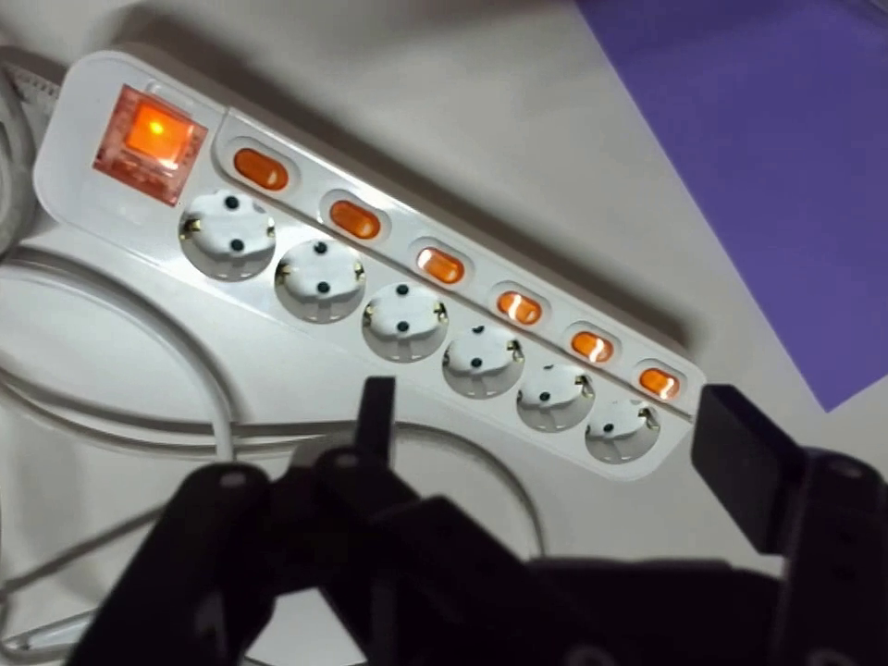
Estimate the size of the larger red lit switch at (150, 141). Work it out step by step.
Actual span: about 3.6 cm
Edge pixels: (131, 186), (168, 102)
Apparent span = sqrt((168 - 131)^2 + (186 - 102)^2) = 92 px
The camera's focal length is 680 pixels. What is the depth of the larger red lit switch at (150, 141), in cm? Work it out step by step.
Depth = focal length * actual span / apparent span = 680 * 3.6 / 92 = 26.6 cm
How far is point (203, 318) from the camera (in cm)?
33.6
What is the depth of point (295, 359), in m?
0.350
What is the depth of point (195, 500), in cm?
10.6
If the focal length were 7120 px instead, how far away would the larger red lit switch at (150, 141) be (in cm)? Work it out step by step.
Depth = focal length * actual span / apparent span = 7120 * 3.6 / 92 = 278.6 cm
